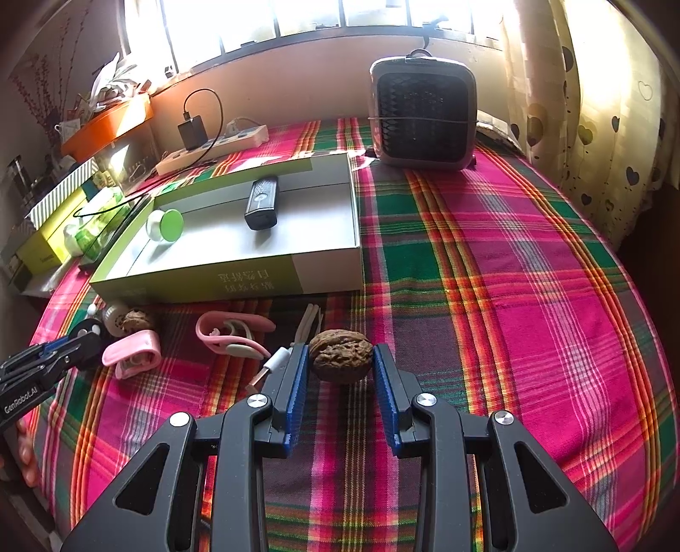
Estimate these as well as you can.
> Quick one: in the image, is the pink clip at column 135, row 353 right of the walnut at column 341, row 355 or left of it? Format: JSON
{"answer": "left"}
> So in this shot, is the pink clip right or left of the small heater? Format: JSON
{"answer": "left"}
> Thinking about the small heater, would the walnut need to go farther away from the camera or closer to the camera to end up in the same spot? Format: JSON
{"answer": "farther"}
> Seen from the camera, does the pink clip have to move closer or farther to get over to the small heater? Format: JSON
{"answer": "farther"}
